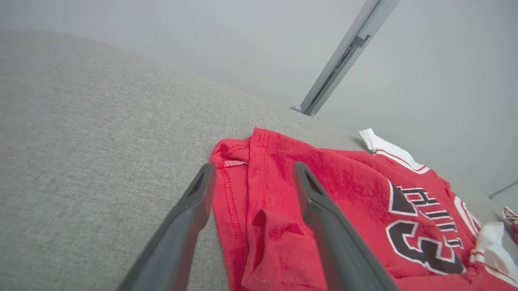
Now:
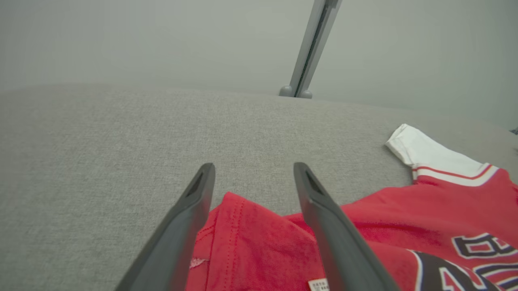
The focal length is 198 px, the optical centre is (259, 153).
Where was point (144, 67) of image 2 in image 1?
[165, 50]
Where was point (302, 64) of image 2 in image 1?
[317, 90]
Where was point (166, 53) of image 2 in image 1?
[191, 43]
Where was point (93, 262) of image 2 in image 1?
[113, 228]
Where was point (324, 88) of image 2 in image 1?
[330, 117]
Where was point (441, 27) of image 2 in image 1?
[444, 91]
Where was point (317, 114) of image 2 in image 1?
[334, 137]
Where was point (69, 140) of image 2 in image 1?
[96, 94]
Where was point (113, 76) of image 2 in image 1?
[130, 49]
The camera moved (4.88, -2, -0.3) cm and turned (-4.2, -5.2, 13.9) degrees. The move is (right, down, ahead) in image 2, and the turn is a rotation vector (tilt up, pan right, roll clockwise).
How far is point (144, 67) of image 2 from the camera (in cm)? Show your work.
Match in image 1: (165, 50)
Lens distortion: small
Without the rotation = (165, 50) rotated by (4.2, 5.2, -13.9) degrees = (160, 60)
Parallax in x = 160 - 144 = 16 px
Pixels from centre = 160 - 259 = -99 px
Depth = (focal length * move right - pixels from centre * move ahead) / parallax = (198 * 4.88 - (-99) * (-0.3)) / 16 = (966.24 - 29.7) / 16 = 936.54 / 16 = 58.5 cm
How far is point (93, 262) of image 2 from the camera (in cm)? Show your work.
Match in image 1: (113, 228)
Lens distortion: too large to triangulate
Depth ~ 12.8 cm
